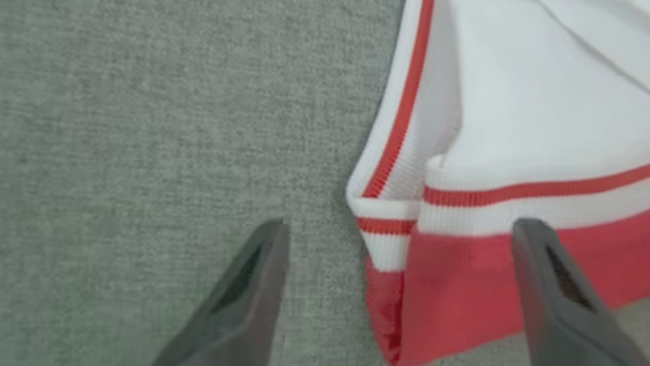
**How far is point <198, 104> from where the picture was taken?**
around 4.8 in

**What is the distance between the camera and point <494, 96>?**
around 5.3 in

**Camera-to-point <544, 261> range?**
around 3.5 in

**I'd like the distance from the camera to point <537, 199>.**
around 5.2 in

**Q: distance between point <537, 199> and point <544, 261>?**
around 1.9 in

**In three-dimensional space, how far apart are point <282, 102> and point <494, 96>?**
around 2.0 in

